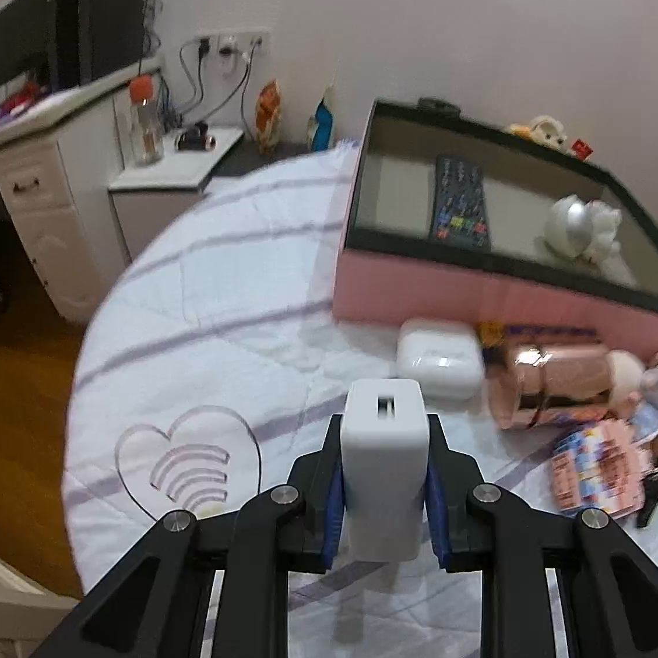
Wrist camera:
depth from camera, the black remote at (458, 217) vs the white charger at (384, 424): farther
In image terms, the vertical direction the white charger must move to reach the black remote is up.
